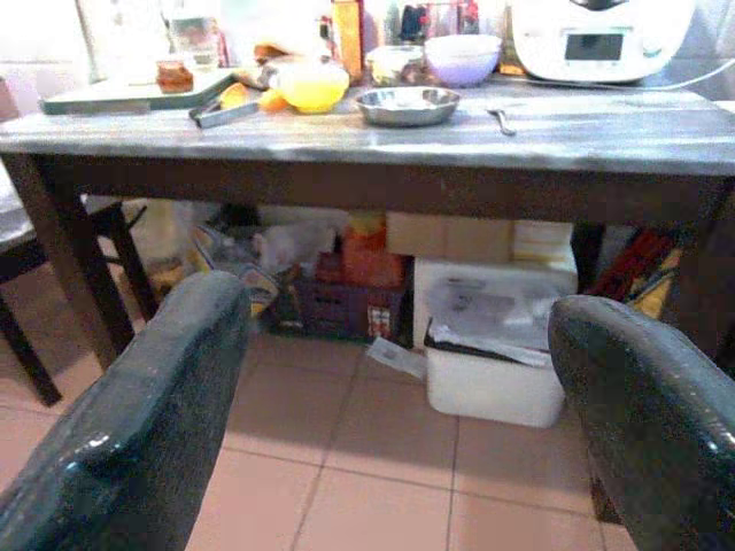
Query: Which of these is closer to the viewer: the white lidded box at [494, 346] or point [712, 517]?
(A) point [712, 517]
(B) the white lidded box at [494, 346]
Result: (A)
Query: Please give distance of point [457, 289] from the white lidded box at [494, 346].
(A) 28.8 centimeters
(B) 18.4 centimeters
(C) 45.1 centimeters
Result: (B)
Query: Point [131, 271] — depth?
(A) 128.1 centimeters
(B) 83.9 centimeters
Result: (A)
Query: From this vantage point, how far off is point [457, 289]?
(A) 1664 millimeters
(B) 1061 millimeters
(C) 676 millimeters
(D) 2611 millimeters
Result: (B)
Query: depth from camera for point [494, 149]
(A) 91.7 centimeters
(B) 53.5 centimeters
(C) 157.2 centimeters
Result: (B)
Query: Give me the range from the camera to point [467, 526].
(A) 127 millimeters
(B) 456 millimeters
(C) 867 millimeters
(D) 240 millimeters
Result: (C)
